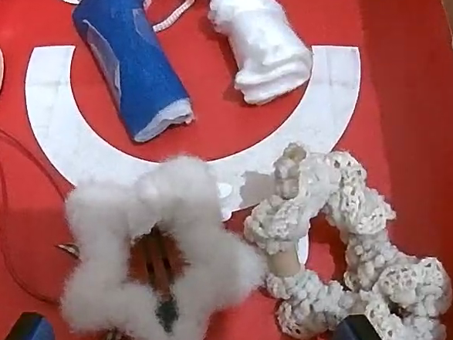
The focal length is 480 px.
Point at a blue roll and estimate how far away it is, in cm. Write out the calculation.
Position in the image: (130, 57)
Edges: (101, 72), (161, 44)
Size in the image = sqrt((161 - 101)^2 + (72 - 44)^2) = 66 px
Actual size: about 2.5 cm
Distance = focal length * actual size / size in the image = 480 * 2.5 / 66 = 18.2 cm
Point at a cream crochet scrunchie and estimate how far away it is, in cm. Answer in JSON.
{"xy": [349, 262], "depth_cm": 13.7}
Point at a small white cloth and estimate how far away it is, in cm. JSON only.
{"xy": [263, 49], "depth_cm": 15.7}
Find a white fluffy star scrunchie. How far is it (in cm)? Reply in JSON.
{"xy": [157, 258], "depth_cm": 14.6}
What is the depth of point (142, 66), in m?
0.166
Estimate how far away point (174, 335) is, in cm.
13.6
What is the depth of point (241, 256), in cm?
13.5
